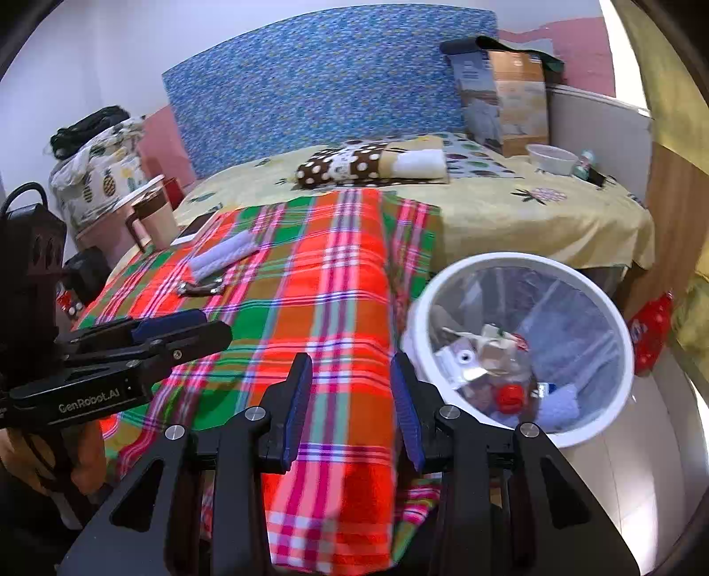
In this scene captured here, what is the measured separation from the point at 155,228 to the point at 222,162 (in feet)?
3.815

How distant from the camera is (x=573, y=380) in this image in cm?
23.5

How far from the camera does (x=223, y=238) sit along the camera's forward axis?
46.3 cm

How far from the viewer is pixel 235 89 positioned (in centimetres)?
110.1

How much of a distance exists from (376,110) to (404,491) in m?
1.531

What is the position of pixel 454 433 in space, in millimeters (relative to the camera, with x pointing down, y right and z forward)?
(40, 31, 66)

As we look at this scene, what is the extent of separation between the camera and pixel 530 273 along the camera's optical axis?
28.9cm

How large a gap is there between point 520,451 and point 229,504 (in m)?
0.075

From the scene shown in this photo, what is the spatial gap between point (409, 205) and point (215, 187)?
1.061 m

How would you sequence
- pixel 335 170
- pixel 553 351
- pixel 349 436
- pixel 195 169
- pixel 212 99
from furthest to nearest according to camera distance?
pixel 195 169 > pixel 212 99 > pixel 335 170 > pixel 553 351 > pixel 349 436

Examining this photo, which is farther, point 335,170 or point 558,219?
point 335,170

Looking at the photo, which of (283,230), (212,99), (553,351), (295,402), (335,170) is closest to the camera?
(295,402)

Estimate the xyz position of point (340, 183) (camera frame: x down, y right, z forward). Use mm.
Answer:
(-351, -19, 812)

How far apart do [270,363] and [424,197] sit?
575 millimetres

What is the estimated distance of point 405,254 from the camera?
0.501 meters

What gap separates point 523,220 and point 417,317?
49.5cm

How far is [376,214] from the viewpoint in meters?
0.458

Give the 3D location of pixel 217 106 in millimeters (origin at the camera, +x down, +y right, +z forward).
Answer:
(-1079, -742, 1157)

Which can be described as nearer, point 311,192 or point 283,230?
point 283,230

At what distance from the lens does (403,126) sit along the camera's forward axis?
4.097 ft

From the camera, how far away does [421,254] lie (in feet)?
1.663

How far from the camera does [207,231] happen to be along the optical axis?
1.653 ft

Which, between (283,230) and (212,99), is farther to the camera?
(212,99)
